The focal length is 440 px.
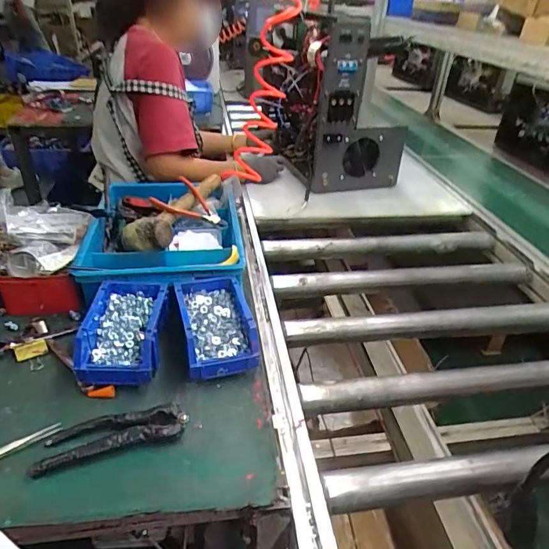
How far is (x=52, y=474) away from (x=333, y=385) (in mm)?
394

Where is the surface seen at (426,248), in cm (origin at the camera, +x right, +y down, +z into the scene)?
(39.3, -6.8, 114.4)

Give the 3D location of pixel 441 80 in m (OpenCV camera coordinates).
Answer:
(0.766, -0.893, 2.034)

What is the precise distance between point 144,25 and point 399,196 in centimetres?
89.3

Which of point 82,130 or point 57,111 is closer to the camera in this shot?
point 82,130

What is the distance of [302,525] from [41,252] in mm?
585

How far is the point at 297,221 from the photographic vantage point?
3.991 ft

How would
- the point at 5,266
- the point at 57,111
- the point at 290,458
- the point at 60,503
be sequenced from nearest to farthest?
the point at 60,503, the point at 290,458, the point at 5,266, the point at 57,111

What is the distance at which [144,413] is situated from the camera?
1.848ft

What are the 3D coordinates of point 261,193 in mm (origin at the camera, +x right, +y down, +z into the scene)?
(-40, -244, 1338)

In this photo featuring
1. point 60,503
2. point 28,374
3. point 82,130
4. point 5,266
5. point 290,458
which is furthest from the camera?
point 82,130

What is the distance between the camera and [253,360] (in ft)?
2.122

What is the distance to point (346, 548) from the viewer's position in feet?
2.490

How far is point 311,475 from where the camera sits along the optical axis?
1.834 ft

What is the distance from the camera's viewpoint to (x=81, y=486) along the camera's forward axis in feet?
1.592

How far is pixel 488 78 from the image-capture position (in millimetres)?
2368

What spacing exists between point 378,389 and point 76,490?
1.426 feet

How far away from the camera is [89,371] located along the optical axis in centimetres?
59.9

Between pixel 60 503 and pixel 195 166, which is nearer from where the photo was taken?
pixel 60 503

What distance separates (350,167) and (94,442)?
1021 millimetres

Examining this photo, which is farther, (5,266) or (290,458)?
(5,266)

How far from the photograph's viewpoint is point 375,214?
1.259 m

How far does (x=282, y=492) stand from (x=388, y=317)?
43.6 cm
